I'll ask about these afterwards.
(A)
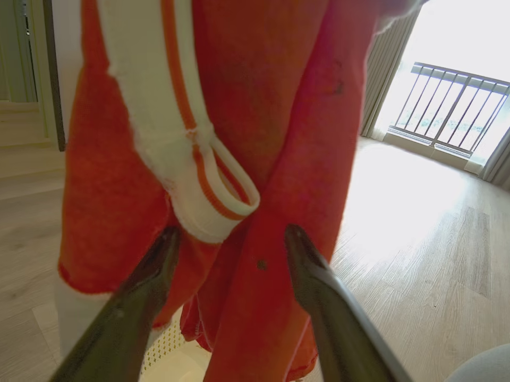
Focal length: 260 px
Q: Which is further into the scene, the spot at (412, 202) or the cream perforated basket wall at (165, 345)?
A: the spot at (412, 202)
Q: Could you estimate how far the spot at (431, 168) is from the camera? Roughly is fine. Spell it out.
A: nine feet
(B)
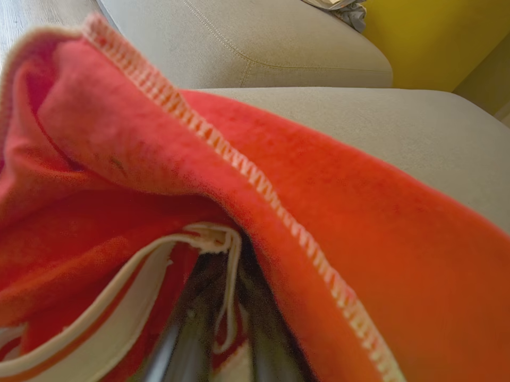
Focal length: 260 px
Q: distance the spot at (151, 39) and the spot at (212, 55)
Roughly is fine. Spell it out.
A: one foot
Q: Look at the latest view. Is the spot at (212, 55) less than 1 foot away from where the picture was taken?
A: no
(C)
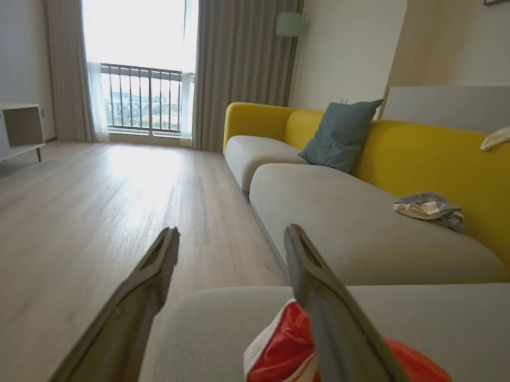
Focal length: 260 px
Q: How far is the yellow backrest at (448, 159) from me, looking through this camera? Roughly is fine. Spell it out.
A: three feet
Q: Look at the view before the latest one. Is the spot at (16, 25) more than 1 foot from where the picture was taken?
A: yes
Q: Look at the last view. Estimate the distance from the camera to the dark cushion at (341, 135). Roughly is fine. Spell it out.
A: five feet
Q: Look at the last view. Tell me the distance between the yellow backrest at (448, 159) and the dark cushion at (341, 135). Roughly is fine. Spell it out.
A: two feet
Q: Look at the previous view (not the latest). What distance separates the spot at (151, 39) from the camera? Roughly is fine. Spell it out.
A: two feet
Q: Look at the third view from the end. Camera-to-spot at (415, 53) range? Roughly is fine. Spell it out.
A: ten feet
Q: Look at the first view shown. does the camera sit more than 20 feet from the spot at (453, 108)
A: no
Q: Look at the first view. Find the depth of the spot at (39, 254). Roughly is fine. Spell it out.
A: two feet
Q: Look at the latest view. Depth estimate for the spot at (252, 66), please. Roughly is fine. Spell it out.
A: eleven feet
